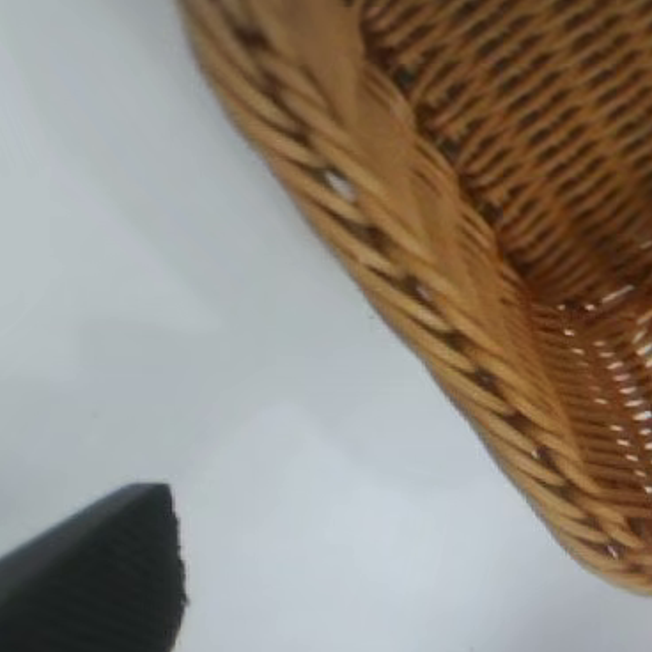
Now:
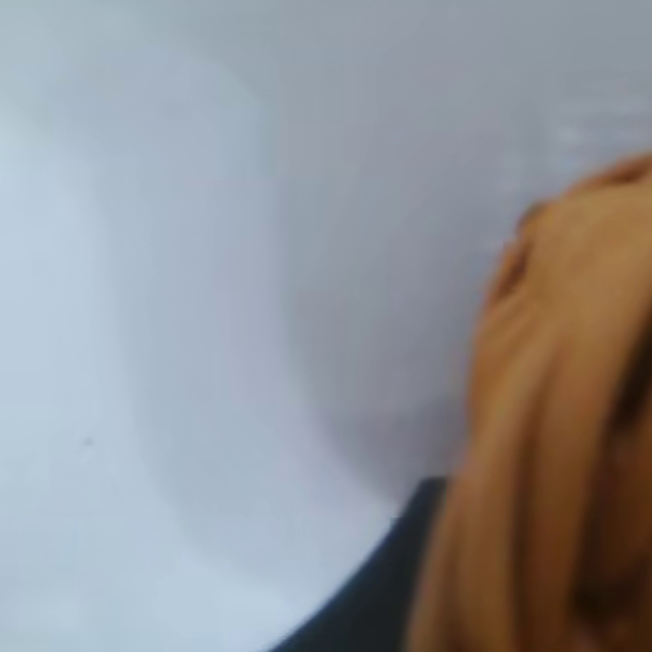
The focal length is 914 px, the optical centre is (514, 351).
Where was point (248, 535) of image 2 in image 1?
[324, 271]
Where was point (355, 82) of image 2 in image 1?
out of view
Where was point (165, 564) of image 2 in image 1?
[272, 302]
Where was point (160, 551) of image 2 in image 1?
[267, 292]
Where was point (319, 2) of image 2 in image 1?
out of view
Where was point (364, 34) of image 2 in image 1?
out of view
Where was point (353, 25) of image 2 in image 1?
out of view
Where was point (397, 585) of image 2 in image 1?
on the gripper
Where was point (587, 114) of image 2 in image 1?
out of view
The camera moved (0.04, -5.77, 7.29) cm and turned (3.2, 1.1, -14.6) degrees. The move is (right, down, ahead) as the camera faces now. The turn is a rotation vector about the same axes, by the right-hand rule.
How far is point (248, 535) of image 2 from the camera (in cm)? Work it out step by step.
In image 1: (324, 271)
Lens distortion: small
With the camera's turn undone = (324, 271) rotated by (-3.2, -1.1, 14.6) degrees = (327, 274)
Parallax in y = 274 − 535 = -261 px
Pixels from centre = 274 − 351 = -77 px
Depth = (focal length × move down − pixels from centre × move ahead) ÷ parallax = (914 × (-5.77) − (-77) × 7.29) ÷ (-261) = (-5273.78 − (-561.33)) ÷ (-261) = -4712.45 ÷ (-261) = 18.1 cm
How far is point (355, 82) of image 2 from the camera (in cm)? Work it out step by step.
In image 1: out of view, so can't triangulate
Estimated depth ≈ 14.9 cm
